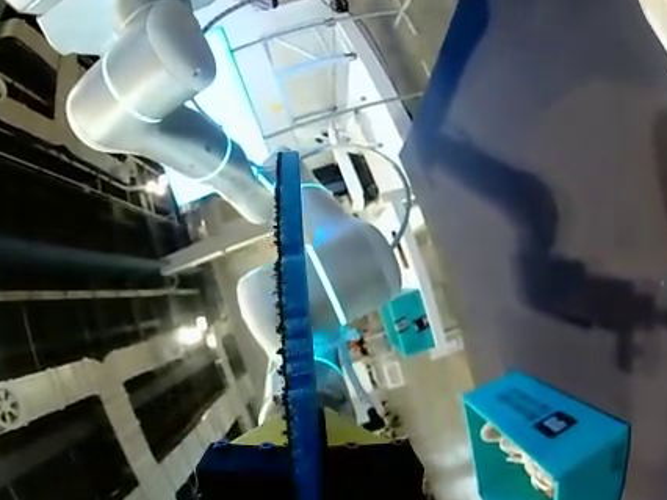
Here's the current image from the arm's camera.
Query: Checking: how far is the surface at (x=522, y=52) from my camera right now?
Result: approximately 31.8 cm
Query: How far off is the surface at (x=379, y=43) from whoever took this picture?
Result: approximately 244.3 cm
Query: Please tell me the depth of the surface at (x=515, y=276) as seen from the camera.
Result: approximately 54.5 cm
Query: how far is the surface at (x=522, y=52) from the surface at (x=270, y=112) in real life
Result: approximately 350.8 cm
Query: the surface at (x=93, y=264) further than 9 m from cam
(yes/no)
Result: no
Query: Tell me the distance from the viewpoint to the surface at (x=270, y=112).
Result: approximately 344.3 cm
